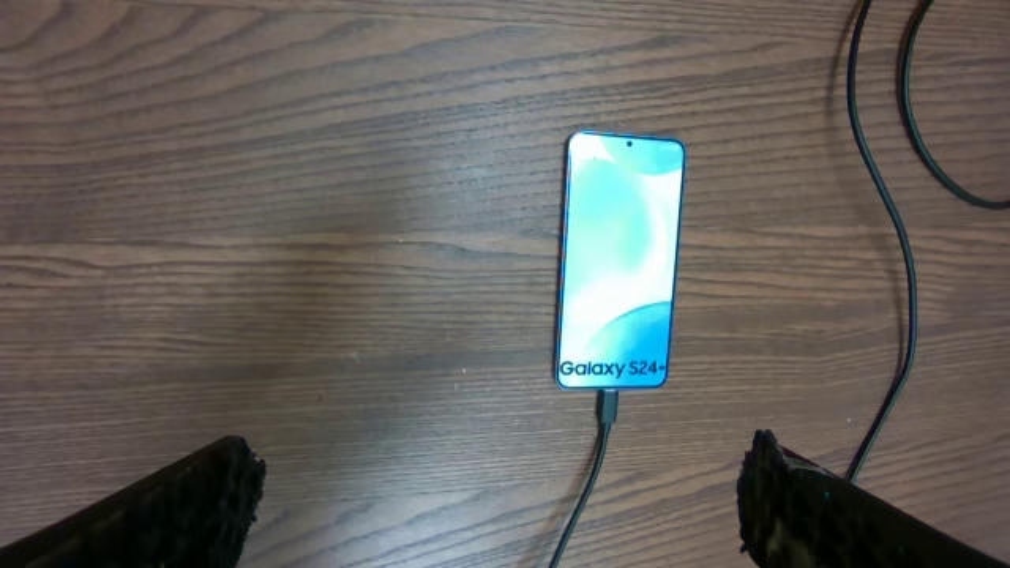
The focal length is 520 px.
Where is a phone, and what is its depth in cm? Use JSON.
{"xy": [625, 166], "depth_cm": 31.1}
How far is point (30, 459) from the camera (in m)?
0.277
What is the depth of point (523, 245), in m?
0.314
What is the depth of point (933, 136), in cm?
35.9
